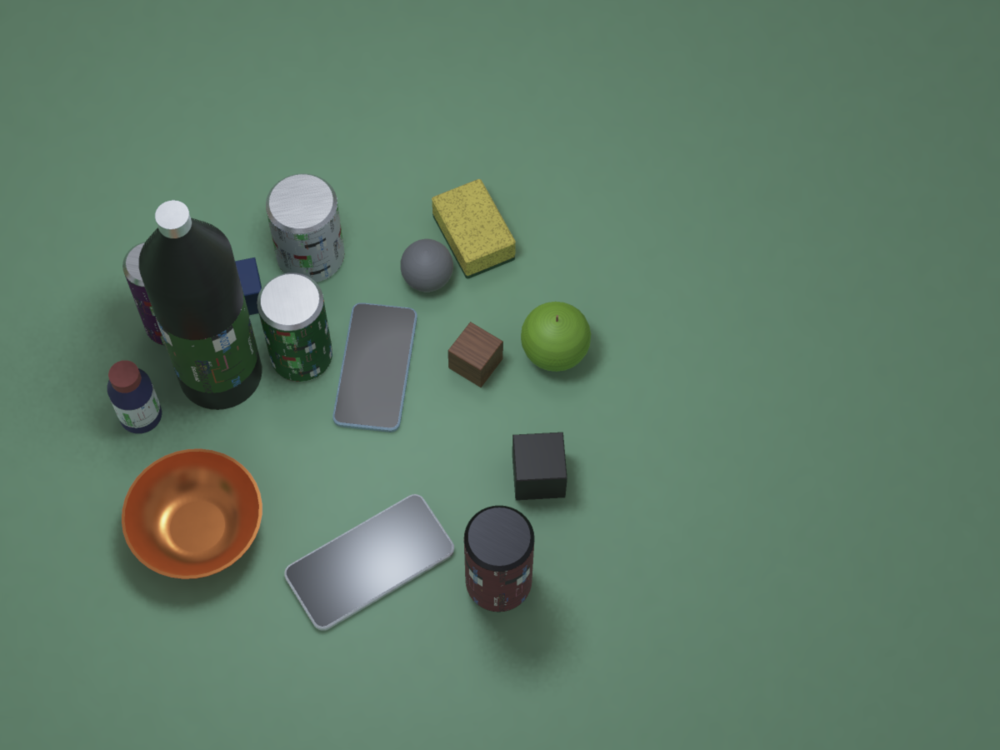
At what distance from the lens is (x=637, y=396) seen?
5.967 feet

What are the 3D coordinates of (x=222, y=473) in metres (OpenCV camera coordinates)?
(-0.281, 0.100, 1.755)

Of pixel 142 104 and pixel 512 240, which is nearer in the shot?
pixel 512 240

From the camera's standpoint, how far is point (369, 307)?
1.855 meters

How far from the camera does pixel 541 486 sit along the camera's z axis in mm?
1735

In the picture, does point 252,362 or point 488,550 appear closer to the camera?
point 488,550

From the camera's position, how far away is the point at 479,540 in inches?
63.57

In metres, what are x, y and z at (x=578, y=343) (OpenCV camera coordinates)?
(0.081, -0.032, 1.785)

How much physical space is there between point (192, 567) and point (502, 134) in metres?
0.609

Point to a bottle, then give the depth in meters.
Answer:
[133, 397], 1.734 meters

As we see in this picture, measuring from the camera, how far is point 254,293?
1.822 metres

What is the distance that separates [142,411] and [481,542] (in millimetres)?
391

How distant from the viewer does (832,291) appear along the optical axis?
1.877 m

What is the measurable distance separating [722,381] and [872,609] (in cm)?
28.5

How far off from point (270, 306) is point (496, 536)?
332mm

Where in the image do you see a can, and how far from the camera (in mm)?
(498, 557), 1607 mm

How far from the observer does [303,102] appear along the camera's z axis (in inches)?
78.15

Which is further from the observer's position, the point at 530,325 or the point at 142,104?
the point at 142,104

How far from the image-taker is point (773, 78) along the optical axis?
200.4 centimetres
